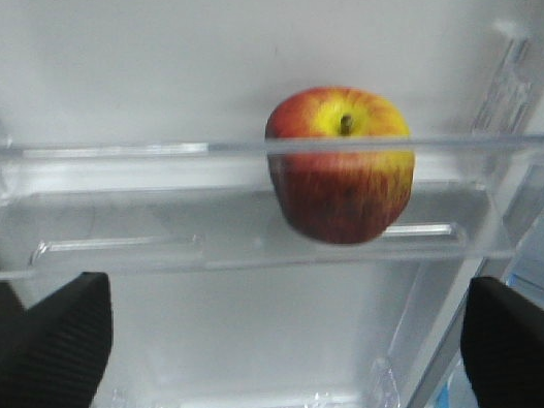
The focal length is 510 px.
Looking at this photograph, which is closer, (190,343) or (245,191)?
(245,191)

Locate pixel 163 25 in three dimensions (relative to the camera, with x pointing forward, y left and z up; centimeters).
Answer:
(25.5, 5.4, 8.9)

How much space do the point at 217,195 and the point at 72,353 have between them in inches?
7.31

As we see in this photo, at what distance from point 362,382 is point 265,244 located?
0.362 meters

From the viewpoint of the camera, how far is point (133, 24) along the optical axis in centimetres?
25.3

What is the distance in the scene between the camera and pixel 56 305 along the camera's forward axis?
98mm

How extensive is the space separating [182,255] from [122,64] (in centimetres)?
10.4

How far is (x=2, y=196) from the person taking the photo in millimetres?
261

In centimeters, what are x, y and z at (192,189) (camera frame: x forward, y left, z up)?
(28.1, 4.3, 0.8)

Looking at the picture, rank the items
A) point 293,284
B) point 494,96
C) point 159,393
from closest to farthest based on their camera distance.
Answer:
1. point 494,96
2. point 293,284
3. point 159,393

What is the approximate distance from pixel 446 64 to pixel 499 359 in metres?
0.222

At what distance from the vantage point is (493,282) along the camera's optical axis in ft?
0.366

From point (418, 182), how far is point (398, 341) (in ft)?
0.879

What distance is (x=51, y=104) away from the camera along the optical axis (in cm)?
27.7

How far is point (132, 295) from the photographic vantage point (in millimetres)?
412

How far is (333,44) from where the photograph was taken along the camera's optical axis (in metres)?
0.270

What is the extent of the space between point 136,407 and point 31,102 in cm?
36.4

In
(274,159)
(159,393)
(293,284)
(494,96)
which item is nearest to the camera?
(274,159)

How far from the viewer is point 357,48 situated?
0.894ft

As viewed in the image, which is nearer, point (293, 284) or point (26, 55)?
point (26, 55)

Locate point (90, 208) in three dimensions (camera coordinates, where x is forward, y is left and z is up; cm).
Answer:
(27.0, 9.4, -0.2)

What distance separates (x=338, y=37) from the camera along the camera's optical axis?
0.267 metres

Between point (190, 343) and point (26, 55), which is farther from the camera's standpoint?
point (190, 343)
